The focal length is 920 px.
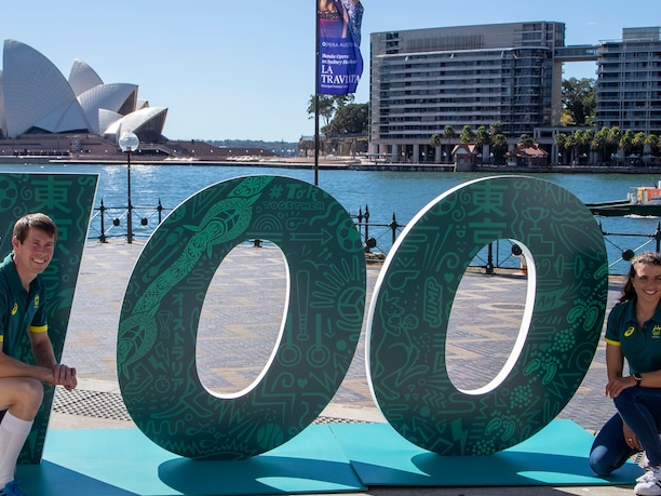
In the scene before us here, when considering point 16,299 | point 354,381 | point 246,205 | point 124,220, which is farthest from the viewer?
point 124,220

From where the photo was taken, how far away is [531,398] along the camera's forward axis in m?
5.24

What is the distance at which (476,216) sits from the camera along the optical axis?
5050 mm

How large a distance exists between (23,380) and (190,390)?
1025 millimetres

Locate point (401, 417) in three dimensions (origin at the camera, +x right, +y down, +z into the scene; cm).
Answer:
(39, 93, 502)

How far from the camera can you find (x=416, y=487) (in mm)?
4648

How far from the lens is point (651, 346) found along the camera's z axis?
4.65m

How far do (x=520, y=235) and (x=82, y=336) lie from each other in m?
5.37

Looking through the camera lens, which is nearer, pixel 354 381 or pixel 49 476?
pixel 49 476

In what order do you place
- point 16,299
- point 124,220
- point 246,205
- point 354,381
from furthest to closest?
point 124,220 > point 354,381 > point 246,205 > point 16,299

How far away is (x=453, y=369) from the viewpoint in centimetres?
800

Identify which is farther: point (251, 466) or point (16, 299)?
point (251, 466)

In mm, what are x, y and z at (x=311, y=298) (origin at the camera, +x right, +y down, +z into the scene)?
(-103, 277, 4993)

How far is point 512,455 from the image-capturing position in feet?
17.1

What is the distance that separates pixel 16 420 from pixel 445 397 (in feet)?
7.46

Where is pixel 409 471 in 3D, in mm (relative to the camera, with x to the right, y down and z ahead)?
(419, 1182, 4855)

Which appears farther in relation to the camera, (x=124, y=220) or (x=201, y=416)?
(x=124, y=220)

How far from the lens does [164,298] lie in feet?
15.6

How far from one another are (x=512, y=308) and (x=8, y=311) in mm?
8138

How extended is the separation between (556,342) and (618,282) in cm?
936

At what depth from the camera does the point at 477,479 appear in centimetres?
477

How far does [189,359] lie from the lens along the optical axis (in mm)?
4838

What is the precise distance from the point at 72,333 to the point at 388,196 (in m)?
62.6
